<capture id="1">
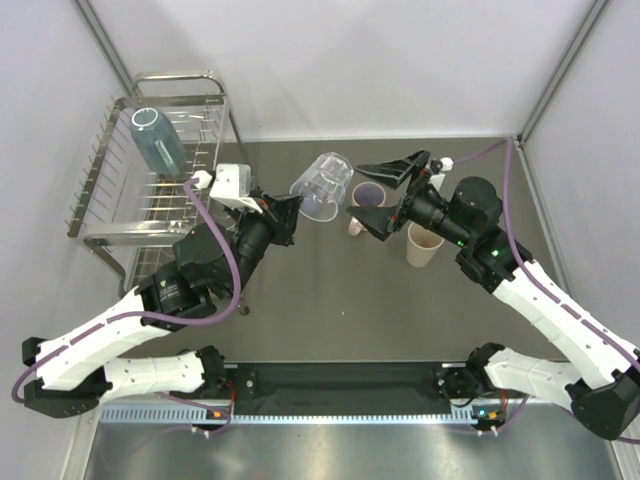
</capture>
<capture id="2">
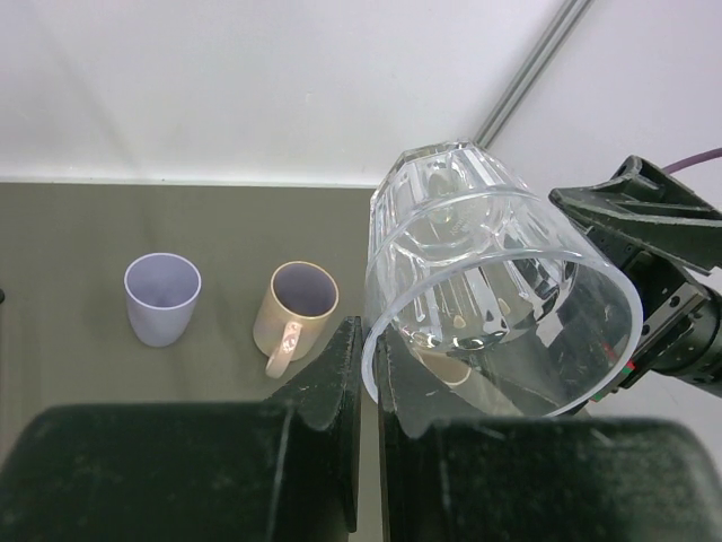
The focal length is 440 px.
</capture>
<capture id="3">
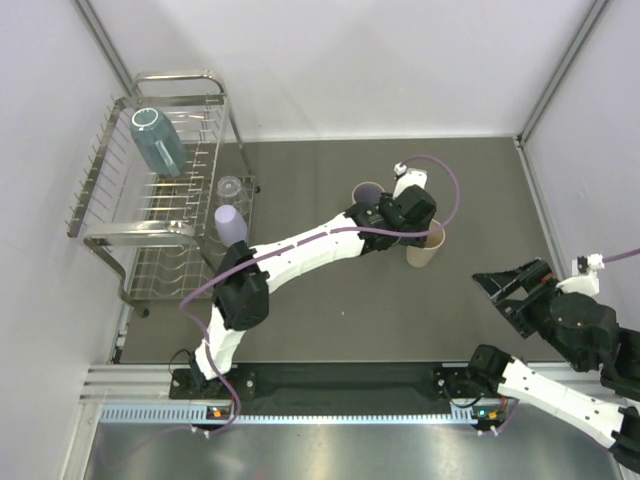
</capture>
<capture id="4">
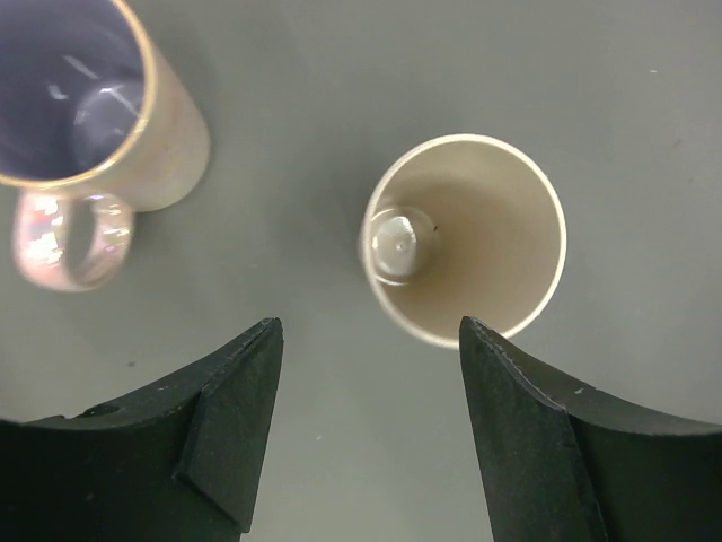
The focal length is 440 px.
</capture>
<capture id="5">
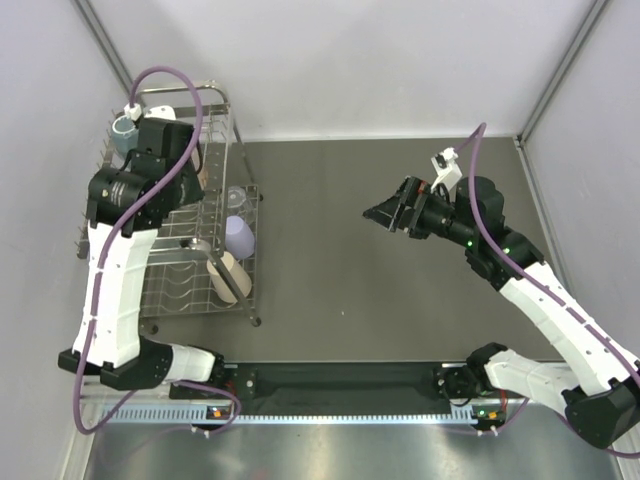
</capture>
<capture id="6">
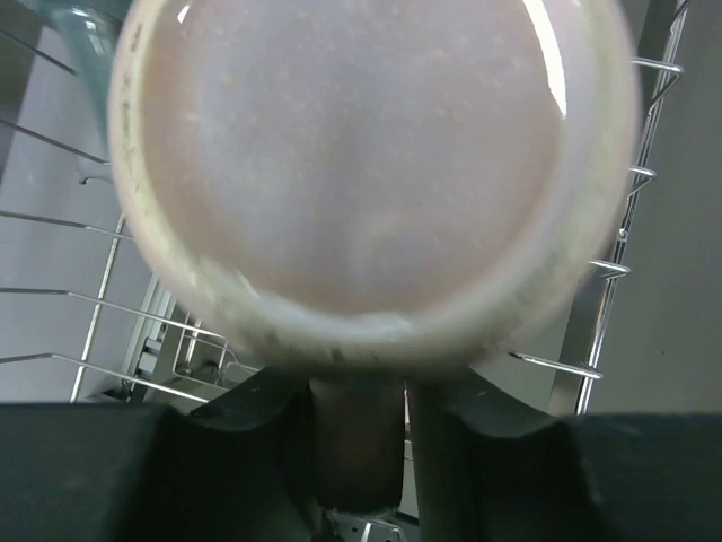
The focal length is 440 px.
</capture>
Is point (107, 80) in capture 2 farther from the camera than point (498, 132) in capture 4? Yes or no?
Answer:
Yes.
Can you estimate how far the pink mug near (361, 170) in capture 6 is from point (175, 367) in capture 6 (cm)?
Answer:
Approx. 52.8 centimeters.
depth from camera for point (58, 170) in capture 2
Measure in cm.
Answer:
Approx. 64.6 centimeters.
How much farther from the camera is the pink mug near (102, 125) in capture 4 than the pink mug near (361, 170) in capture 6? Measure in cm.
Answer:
18.4 centimeters.
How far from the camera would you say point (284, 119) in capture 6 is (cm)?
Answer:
Approx. 8.7 centimeters.
